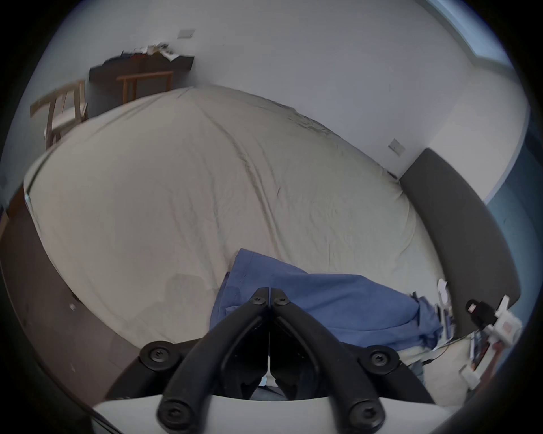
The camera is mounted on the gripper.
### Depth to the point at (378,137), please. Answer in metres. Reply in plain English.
It's 1.116 m away.

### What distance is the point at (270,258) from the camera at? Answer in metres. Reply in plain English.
0.253 m from the camera.

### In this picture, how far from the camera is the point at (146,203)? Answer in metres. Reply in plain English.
It's about 0.226 m away.

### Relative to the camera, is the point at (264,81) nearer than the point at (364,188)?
no

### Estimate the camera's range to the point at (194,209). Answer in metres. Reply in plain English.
Somewhere near 0.260 m.

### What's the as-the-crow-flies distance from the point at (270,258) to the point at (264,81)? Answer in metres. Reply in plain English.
Close to 1.395 m.

